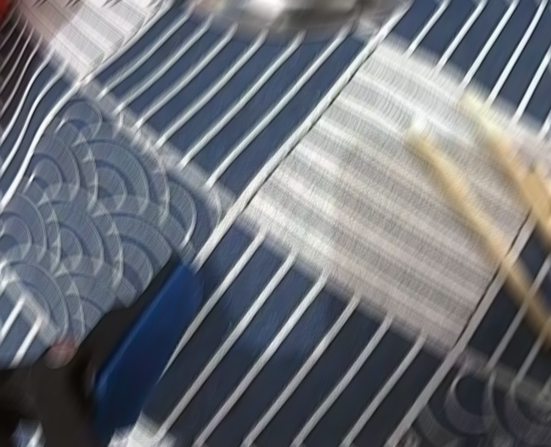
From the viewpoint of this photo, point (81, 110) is 0.142 meters away.
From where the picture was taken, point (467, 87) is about 0.125 meters away.
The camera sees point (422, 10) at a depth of 0.132 meters.
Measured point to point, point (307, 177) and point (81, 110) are 0.086 meters apart.
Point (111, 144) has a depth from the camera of 0.138 meters.
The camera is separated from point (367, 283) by 0.120 meters.
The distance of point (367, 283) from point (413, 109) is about 0.056 meters.
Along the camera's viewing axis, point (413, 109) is 0.126 meters out.
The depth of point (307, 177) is 0.127 meters.
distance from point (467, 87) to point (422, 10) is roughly 0.034 meters
